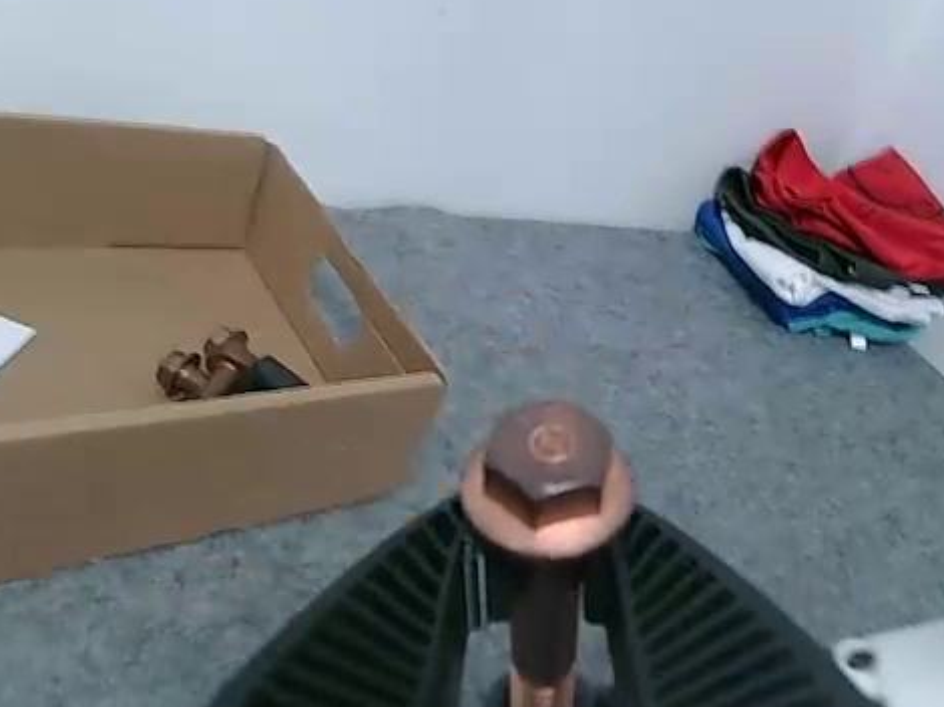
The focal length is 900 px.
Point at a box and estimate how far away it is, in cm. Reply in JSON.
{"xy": [127, 242], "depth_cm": 44.3}
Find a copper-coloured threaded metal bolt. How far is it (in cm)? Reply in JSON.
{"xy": [547, 493], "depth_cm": 11.1}
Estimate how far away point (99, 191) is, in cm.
42.0
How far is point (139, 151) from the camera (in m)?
0.419
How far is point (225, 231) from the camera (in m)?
0.471
